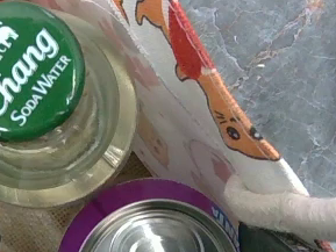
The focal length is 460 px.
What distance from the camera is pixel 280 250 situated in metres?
0.111

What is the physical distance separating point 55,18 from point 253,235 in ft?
0.269

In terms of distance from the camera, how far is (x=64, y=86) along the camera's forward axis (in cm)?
8.4

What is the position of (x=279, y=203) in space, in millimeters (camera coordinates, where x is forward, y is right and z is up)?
(103, 25, -18)

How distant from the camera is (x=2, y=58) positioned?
8.2 centimetres

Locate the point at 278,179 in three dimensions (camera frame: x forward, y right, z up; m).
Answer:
(0.106, 0.025, -0.012)

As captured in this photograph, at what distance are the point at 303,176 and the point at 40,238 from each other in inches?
6.06

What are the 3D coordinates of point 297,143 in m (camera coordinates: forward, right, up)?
(0.271, 0.074, -0.011)

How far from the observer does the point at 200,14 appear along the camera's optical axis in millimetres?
267

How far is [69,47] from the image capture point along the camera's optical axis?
8.5 centimetres

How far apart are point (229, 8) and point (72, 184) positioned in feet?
0.586

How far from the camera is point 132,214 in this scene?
13.9 cm

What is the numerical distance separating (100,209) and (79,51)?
0.067 m

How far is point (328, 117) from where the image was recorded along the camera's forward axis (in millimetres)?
276

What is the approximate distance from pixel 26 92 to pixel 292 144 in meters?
0.213

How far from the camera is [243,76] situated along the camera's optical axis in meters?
0.268

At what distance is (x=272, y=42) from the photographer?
27.4 cm
